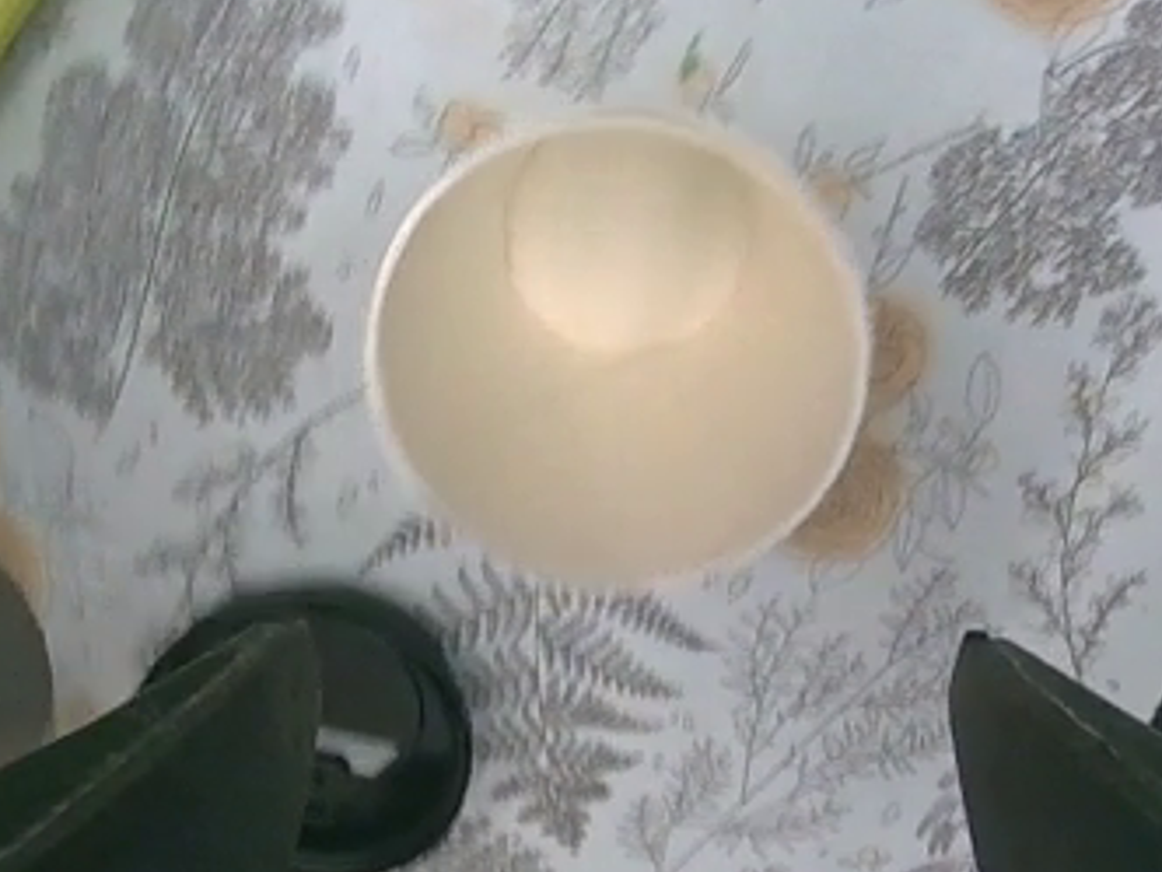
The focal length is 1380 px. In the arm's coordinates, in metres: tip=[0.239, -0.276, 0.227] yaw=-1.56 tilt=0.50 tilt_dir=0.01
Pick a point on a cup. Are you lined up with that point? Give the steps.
Cup: pixel (621, 306)
Where the gripper would land: (642, 259)
Gap right in the picture ≈ -0.005 m
Gap up in the picture ≈ -0.012 m
Picture right, in the arm's axes = (cos(yaw), sin(yaw)) = (cos(-1.56), sin(-1.56)) = (0.011, -1.000)
Picture up, in the arm's axes = (-sin(yaw), cos(yaw)) = (1.000, 0.011)
Move = gap right * picture right + gap up * picture up = -0.005 * (0.011, -1.000) + (-0.012) * (1.000, 0.011) = (-0.012, 0.005) m
Goal = tip + move = (0.239, -0.276) + (-0.012, 0.005) = (0.227, -0.271) m
Distance to move = sqrt((-0.012)^2 + 0.005^2) = 0.013 m
Lined up (within 0.02 m)? 0.013 < 0.02, so yes
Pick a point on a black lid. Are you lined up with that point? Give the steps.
Black lid: pixel (397, 709)
Where the gripper would land: (642, 259)
Gap right in the picture ≈ -0.068 m
Gap up in the picture ≈ -0.125 m
Picture right, in the arm's axes = (cos(yaw), sin(yaw)) = (cos(-1.56), sin(-1.56)) = (0.011, -1.000)
Picture up, in the arm's axes = (-sin(yaw), cos(yaw)) = (1.000, 0.011)
Move = gap right * picture right + gap up * picture up = -0.068 * (0.011, -1.000) + (-0.125) * (1.000, 0.011) = (-0.126, 0.067) m
Goal = tip + move = (0.239, -0.276) + (-0.126, 0.067) = (0.113, -0.209) m
Distance to move = sqrt((-0.126)^2 + 0.067^2) = 0.143 m
Lined up (within 0.02 m)? 0.143 >= 0.02, so no
